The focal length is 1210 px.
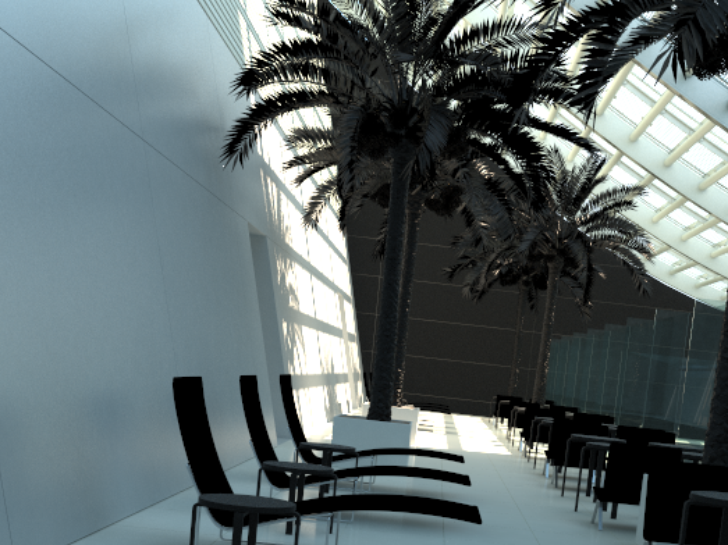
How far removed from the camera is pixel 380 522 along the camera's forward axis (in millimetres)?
10513

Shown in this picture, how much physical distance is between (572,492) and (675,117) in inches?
479

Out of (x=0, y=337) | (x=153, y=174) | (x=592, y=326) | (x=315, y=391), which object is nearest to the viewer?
(x=0, y=337)

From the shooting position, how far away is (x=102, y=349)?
9.47 metres

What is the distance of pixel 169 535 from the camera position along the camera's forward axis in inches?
340

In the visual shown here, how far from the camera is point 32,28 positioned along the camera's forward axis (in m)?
9.15

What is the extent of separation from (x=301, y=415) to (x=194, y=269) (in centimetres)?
837

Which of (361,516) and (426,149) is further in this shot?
(426,149)

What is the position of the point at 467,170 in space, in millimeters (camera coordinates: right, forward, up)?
(1562, 18892, 1499)

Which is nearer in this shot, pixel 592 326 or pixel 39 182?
pixel 39 182

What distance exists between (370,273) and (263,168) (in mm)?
19990

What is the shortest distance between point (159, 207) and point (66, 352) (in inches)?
157

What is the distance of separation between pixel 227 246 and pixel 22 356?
337 inches

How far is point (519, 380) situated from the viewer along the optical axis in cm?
4052

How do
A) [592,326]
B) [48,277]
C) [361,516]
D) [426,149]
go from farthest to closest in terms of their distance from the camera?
[592,326] → [426,149] → [361,516] → [48,277]

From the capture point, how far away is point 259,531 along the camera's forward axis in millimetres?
9249

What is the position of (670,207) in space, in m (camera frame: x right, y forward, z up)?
(7.83, 31.50, 1.67)

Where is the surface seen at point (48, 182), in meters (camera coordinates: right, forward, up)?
(-2.14, 8.85, 0.57)

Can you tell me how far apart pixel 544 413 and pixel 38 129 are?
1467 cm

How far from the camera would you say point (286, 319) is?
70.2ft

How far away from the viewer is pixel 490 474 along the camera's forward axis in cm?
1682

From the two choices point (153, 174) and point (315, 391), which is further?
point (315, 391)

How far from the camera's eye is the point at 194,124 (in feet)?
49.5
